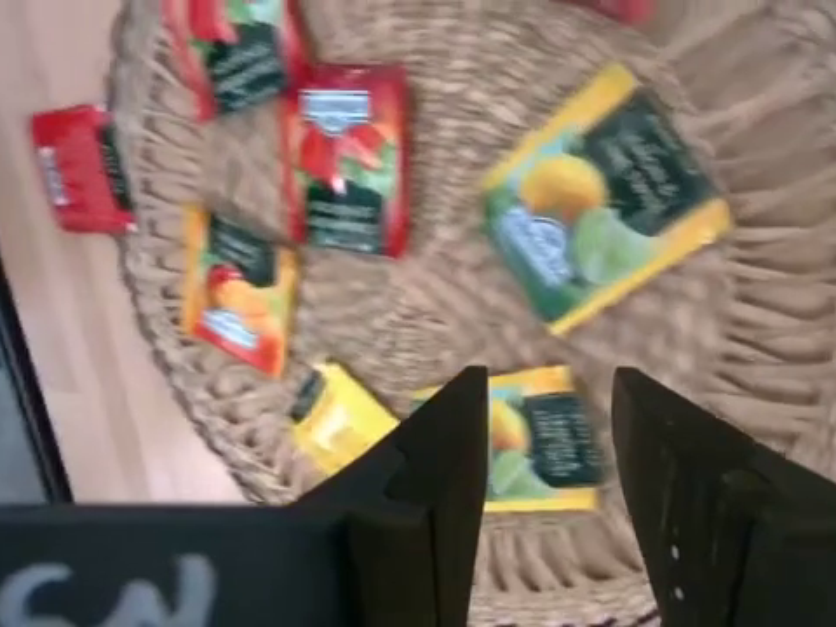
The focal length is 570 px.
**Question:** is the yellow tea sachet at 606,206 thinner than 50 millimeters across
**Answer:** no

